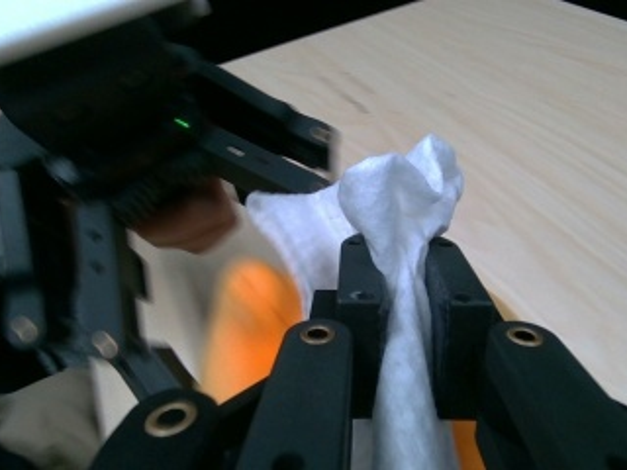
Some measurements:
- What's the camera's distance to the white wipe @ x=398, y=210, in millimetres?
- I'd estimate 96 mm.
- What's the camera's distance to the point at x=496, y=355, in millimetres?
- I'd estimate 62 mm.
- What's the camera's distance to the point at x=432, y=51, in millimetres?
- I'd estimate 463 mm.
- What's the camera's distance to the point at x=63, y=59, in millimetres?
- I'd estimate 117 mm.
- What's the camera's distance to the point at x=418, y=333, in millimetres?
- I'd estimate 81 mm.
